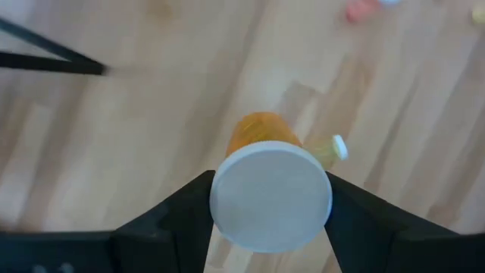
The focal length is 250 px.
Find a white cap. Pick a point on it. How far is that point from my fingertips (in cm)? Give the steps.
Where the fingertips would meet: at (267, 181), depth ≈ 11.0 cm
White cap: at (271, 189), depth ≈ 8.5 cm
Ahead = object depth - fingertip depth = 8.5 - 11.0 = -2.5 cm
Right of the fingertips ≈ -0.1 cm
Down from the fingertips ≈ -0.1 cm
Straight-line distance = √(ahead² + right² + down²) = √((-2.5)² + (-0.1)² + (-0.1)²) = 2.5 cm
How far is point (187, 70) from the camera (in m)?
0.26
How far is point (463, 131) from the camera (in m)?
0.28
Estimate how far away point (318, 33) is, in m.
0.26
